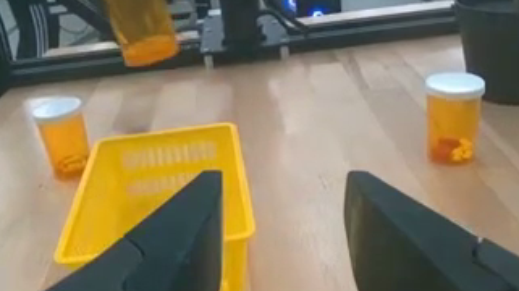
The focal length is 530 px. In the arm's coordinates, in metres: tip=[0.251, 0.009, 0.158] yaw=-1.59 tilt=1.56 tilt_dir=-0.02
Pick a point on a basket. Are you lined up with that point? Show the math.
Basket: at (144, 165)
Where the gripper would land if lowered vertically: below the image
Offset right in the image: about -0.102 m
Offset up in the image: about 0.279 m
Image right, in the arm's axes = (cos(yaw), sin(yaw)) = (cos(-1.59), sin(-1.59)) = (-0.019, -1.000)
Image up, in the arm's axes = (-sin(yaw), cos(yaw)) = (1.000, -0.019)
Move = offset right * image right + offset up * image up = -0.102 * (-0.019, -1.000) + 0.279 * (1.000, -0.019) = (0.281, 0.097) m
Target = tip + move = (0.251, 0.009) + (0.281, 0.097) = (0.532, 0.106) m
Distance to move = sqrt(0.281^2 + 0.097^2) = 0.297 m
Lined up (within 0.02 m)? 0.297 >= 0.02, so no
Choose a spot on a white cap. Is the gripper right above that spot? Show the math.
White cap: at (450, 84)
Where the gripper would land if lowered vertically: below the image
Offset right in the image: about 0.147 m
Offset up in the image: about 0.310 m
Image right, in the arm's axes = (cos(yaw), sin(yaw)) = (cos(-1.59), sin(-1.59)) = (-0.019, -1.000)
Image up, in the arm's axes = (-sin(yaw), cos(yaw)) = (1.000, -0.019)
Move = offset right * image right + offset up * image up = 0.147 * (-0.019, -1.000) + 0.310 * (1.000, -0.019) = (0.307, -0.153) m
Target = tip + move = (0.251, 0.009) + (0.307, -0.153) = (0.558, -0.144) m
Distance to move = sqrt(0.307^2 + (-0.153)^2) = 0.343 m
Lined up (within 0.02 m)? 0.343 >= 0.02, so no
